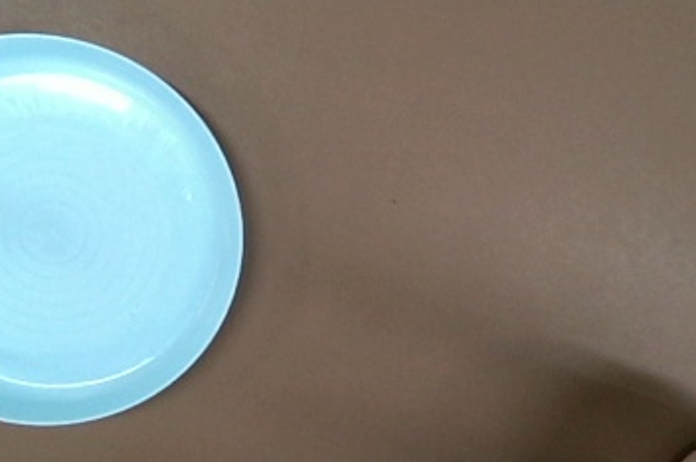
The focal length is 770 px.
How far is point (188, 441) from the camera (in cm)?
40.8
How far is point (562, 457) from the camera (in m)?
0.45
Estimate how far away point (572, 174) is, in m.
0.42
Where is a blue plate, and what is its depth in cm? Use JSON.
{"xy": [36, 231], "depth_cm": 36.8}
